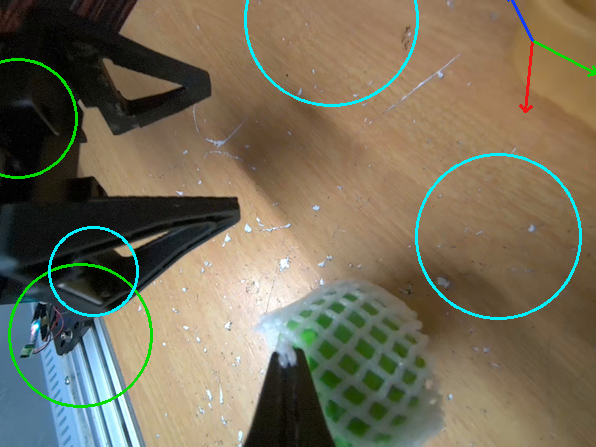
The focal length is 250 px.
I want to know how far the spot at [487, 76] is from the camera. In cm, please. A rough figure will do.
18 cm
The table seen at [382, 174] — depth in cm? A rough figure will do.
20 cm
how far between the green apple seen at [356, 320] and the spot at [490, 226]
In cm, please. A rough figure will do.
12 cm
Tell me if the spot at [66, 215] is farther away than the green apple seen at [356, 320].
no
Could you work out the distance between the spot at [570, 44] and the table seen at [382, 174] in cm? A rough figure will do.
10 cm
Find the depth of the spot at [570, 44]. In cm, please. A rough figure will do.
12 cm
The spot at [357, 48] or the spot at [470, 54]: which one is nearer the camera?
the spot at [470, 54]
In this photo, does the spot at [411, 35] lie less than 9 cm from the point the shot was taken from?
no
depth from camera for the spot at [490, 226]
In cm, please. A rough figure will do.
17 cm
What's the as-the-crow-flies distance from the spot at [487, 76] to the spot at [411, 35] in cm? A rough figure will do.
6 cm
